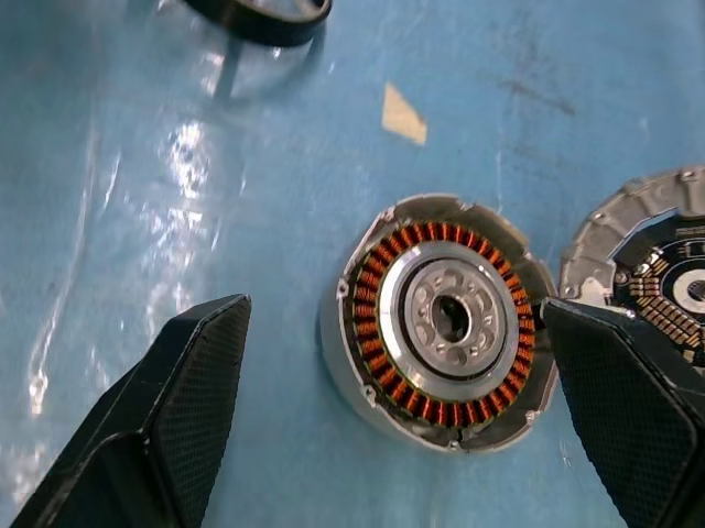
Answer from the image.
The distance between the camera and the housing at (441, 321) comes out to 15.8 cm.
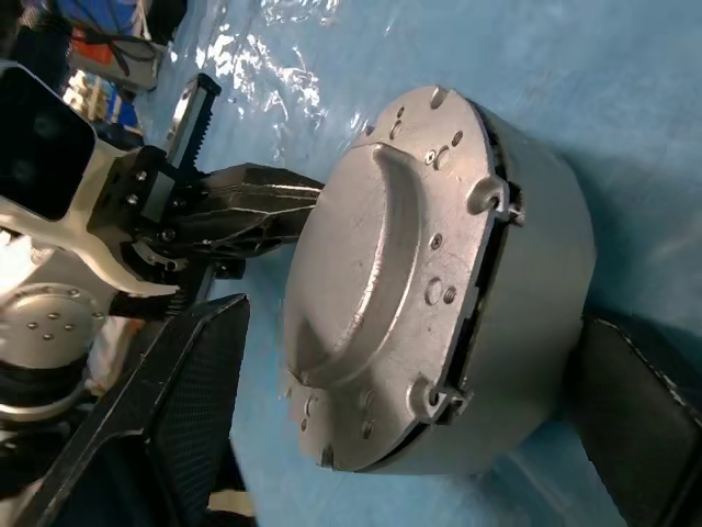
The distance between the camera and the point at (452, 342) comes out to 6.8 cm.
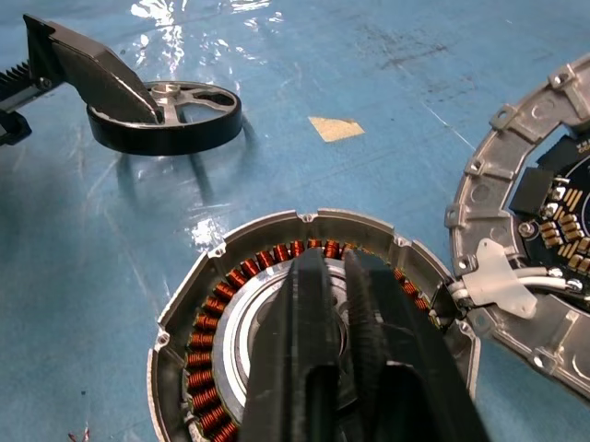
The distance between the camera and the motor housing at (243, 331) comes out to 10.8 cm.
